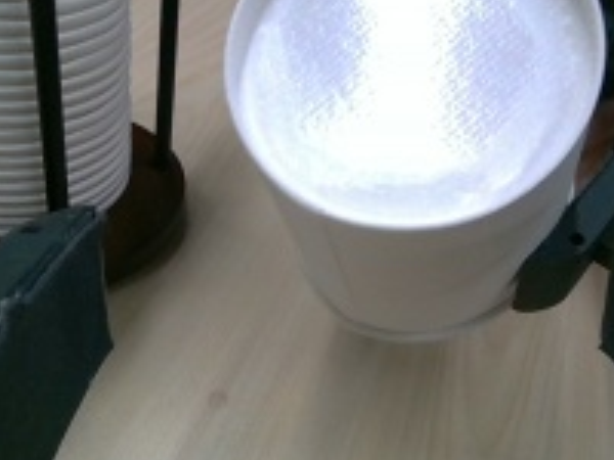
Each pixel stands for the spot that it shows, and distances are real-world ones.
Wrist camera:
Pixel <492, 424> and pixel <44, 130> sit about 6.4 inches from each other.
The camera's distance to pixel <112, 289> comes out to 9.1 inches.
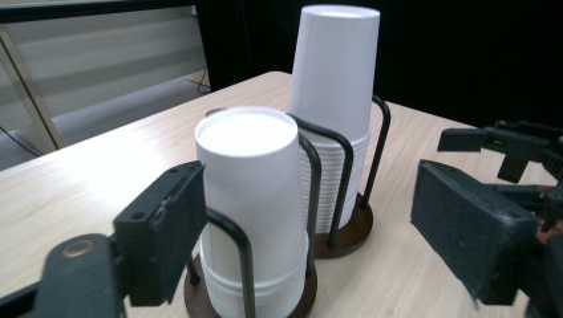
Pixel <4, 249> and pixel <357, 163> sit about 13.0 inches from each other.
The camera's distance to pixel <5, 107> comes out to 46.5 inches.
